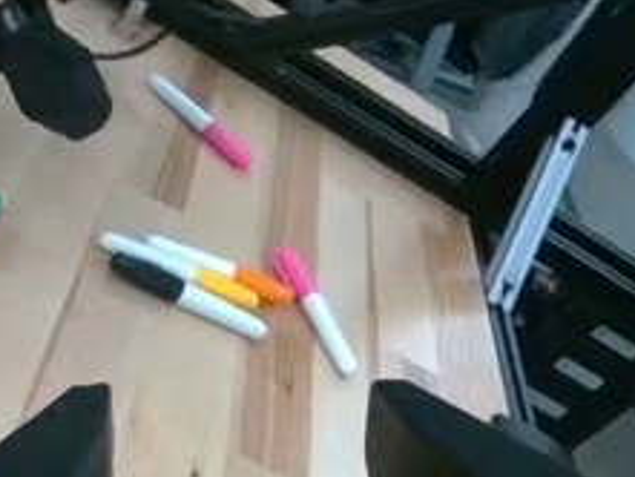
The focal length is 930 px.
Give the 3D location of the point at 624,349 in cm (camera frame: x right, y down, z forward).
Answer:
(25.4, 9.4, 83.1)

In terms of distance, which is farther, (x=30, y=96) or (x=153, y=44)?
(x=153, y=44)

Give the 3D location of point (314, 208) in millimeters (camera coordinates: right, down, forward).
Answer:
(-4, -19, 622)

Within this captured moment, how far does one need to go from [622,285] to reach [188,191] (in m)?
0.42

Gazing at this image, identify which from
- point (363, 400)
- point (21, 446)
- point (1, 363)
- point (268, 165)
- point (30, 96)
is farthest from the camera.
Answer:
point (268, 165)

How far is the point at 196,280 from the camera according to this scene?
468 millimetres

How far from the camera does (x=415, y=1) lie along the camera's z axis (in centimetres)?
68.6

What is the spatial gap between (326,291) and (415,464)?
18.20 inches

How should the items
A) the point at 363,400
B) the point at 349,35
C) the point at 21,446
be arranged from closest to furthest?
1. the point at 21,446
2. the point at 363,400
3. the point at 349,35

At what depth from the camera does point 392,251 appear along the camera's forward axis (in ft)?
2.12

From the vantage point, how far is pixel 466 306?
65.6 centimetres

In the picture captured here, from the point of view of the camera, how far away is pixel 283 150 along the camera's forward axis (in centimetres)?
65.7

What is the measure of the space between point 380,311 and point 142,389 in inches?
8.31

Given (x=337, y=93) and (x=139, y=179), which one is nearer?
(x=139, y=179)

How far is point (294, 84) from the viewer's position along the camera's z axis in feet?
2.35

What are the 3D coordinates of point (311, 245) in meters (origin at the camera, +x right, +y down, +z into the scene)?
(-0.006, 0.005, 0.586)

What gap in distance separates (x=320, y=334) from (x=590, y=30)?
334mm

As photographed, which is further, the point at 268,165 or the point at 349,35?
the point at 349,35

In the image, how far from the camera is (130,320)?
429 millimetres

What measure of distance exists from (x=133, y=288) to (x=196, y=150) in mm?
158

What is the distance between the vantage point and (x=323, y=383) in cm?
48.7

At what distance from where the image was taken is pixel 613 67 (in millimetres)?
704

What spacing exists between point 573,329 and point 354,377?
0.36 meters
